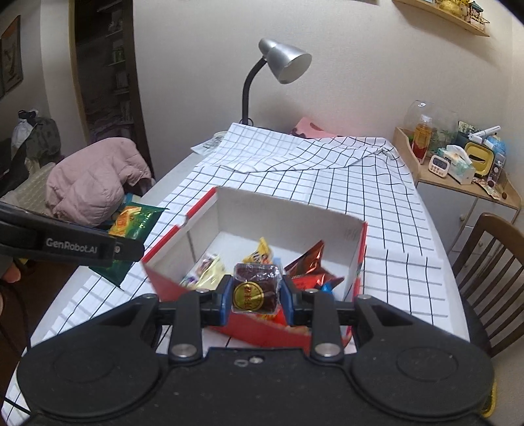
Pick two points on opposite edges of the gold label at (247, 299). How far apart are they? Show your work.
True size ≈ 1.7 cm
Edges: (246, 310), (250, 281)
Size in the image = sqrt((250 - 246)^2 + (310 - 281)^2) = 29 px
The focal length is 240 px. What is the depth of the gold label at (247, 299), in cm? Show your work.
Distance from the camera = focal length * true size / size in the image = 240 * 1.7 / 29 = 14.1 cm
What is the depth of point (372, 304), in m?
0.082
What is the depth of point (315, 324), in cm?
7.1
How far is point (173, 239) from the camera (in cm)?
35.4
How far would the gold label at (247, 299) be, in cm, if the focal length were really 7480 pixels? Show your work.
Distance from the camera = focal length * true size / size in the image = 7480 * 1.7 / 29 = 438.5 cm
